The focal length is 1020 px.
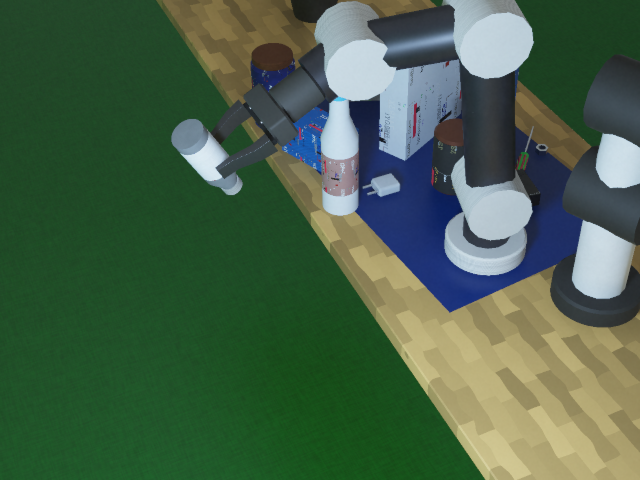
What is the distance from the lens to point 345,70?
53.82 inches

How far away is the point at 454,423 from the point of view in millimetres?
1366

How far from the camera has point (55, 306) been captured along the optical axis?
2.42 m

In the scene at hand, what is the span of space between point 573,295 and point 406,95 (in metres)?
0.44

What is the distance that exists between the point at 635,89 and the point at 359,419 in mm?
1088

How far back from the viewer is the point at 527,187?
168.0 cm

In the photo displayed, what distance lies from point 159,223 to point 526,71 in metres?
1.24

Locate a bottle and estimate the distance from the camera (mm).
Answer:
(340, 160), 1602 mm

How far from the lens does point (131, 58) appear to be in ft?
10.59

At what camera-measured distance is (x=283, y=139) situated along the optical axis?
1395mm

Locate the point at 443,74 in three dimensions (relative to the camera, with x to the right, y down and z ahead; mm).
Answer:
(213, -285, 1762)

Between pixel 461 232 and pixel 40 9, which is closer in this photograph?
pixel 461 232

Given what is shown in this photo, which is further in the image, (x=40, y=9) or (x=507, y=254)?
(x=40, y=9)

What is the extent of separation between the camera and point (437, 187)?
67.29 inches

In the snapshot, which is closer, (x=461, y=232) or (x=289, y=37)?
(x=461, y=232)

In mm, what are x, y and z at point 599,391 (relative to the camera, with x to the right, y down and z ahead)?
(381, 206, 1392)

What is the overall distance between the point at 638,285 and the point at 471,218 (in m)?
0.26

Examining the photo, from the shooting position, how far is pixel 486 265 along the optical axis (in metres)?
1.55
